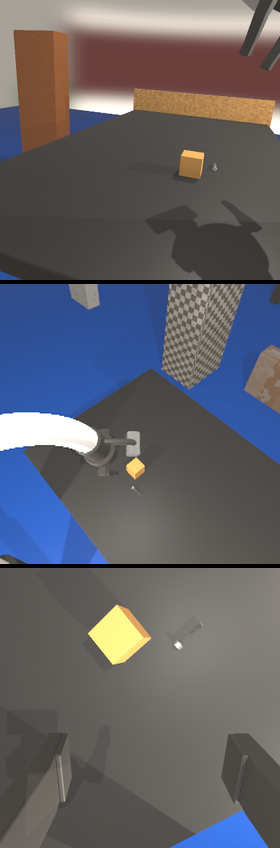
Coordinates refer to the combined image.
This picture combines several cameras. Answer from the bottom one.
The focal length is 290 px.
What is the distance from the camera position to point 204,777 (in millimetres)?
389

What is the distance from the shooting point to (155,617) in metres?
0.362

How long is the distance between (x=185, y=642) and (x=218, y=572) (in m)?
0.083

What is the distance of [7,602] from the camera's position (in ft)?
1.325

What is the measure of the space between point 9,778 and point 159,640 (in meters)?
0.330

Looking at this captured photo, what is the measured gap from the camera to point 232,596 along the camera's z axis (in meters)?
0.337

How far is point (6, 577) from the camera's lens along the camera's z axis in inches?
15.60

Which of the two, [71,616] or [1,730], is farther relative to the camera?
[1,730]

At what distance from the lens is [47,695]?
16.52 inches

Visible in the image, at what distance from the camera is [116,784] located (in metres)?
0.423

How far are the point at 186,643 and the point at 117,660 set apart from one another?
88 mm

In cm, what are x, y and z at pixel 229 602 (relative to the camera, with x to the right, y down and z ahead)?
(10.0, -11.9, 33.9)

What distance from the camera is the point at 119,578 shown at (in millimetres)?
361

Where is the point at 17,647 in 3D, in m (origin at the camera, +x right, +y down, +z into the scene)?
(-0.179, -0.089, 0.415)

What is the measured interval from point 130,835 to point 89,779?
3.99 inches
